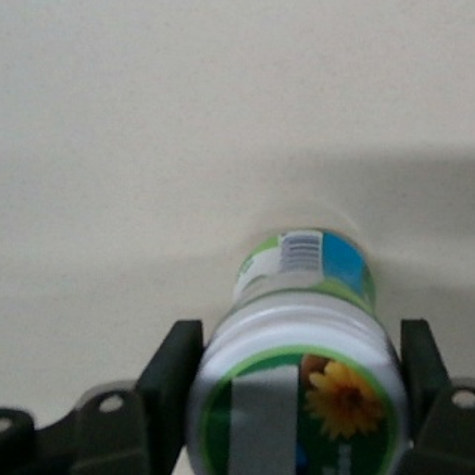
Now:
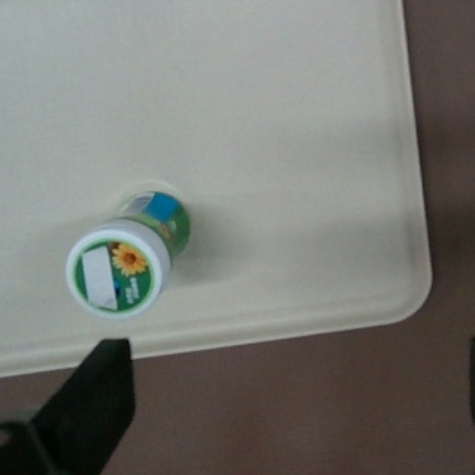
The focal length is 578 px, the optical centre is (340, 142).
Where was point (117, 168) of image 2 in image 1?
[259, 171]
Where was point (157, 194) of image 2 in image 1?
[327, 235]
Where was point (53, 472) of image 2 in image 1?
on the gripper
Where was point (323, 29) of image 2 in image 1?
out of view
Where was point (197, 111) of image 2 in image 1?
[429, 87]
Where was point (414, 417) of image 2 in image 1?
out of view
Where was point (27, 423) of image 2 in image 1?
on the gripper
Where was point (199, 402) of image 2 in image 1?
out of view
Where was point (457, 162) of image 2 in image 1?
out of view
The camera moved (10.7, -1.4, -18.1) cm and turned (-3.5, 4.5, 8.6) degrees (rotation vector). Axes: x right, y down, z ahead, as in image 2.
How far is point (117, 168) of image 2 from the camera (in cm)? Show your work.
Same point in image 1: (259, 171)
Lens distortion: small
Without the rotation = (259, 171) rotated by (3.5, -4.5, -8.6) degrees = (215, 151)
Shift in x = 215 − 117 = 98 px
Pixels from centre = 215 − 340 = -125 px
Depth = (focal length × move right − pixels from centre × move ahead) ÷ shift = (578 × 10.7 − (-125) × (-18.1)) ÷ 98 = (6184.6 − 2262.5) ÷ 98 = 3922.1 ÷ 98 = 40.0 cm
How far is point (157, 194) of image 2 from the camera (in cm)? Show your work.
Same point in image 1: (327, 235)
Lens distortion: small
Without the rotation = (327, 235) rotated by (3.5, -4.5, -8.6) degrees = (293, 204)
Shift in x = 293 − 157 = 136 px
Pixels from centre = 293 − 340 = -47 px
Depth = (focal length × move right − pixels from centre × move ahead) ÷ shift = (578 × 10.7 − (-47) × (-18.1)) ÷ 136 = (6184.6 − 850.7) ÷ 136 = 5333.9 ÷ 136 = 39.2 cm
